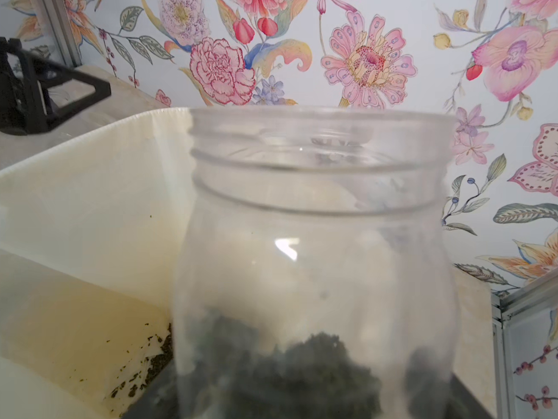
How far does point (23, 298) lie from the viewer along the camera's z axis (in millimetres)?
230

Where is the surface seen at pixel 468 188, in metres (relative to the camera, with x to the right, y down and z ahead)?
(0.348, -0.037, 0.490)

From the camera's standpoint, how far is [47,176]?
0.213 metres

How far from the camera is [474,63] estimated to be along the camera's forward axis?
0.380 metres

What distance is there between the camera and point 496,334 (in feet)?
1.773

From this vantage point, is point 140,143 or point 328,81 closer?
point 140,143

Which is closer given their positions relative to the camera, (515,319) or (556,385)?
(556,385)

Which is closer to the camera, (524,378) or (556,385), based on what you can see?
(556,385)

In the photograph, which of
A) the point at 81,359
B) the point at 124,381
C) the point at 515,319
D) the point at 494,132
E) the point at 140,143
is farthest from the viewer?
the point at 515,319

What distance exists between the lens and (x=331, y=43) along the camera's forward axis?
1.508 ft

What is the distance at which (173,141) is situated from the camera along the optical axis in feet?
0.906

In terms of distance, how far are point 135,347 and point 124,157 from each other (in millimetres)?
269

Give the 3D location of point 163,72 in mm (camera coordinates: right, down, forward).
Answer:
(-265, -297, 678)

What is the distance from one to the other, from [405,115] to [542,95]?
182mm

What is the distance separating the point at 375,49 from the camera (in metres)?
0.433

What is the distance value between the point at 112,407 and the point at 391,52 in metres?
0.593

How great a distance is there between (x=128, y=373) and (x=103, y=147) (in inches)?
11.70

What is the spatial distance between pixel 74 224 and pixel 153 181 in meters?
0.071

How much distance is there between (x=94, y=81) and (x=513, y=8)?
497mm

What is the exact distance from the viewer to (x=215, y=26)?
54.5 cm

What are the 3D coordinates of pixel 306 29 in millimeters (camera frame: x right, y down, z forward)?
(47, -281, 466)

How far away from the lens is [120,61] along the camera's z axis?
0.727 m

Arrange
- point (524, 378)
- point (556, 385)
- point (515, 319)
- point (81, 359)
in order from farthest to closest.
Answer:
point (515, 319) > point (524, 378) > point (556, 385) > point (81, 359)
